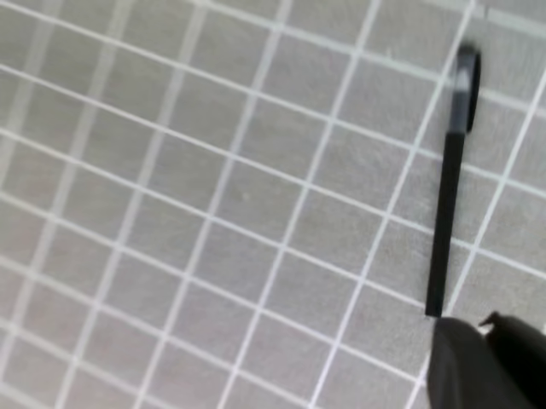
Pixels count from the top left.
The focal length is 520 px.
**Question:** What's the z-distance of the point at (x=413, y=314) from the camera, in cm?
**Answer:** 29.3

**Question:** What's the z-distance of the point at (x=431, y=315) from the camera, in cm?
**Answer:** 29.2

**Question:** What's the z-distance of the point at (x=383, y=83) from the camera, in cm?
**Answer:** 30.6

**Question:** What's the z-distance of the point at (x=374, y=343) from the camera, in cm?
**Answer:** 29.3

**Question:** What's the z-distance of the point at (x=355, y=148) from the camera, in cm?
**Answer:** 30.2

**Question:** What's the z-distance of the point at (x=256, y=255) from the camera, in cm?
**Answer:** 30.2

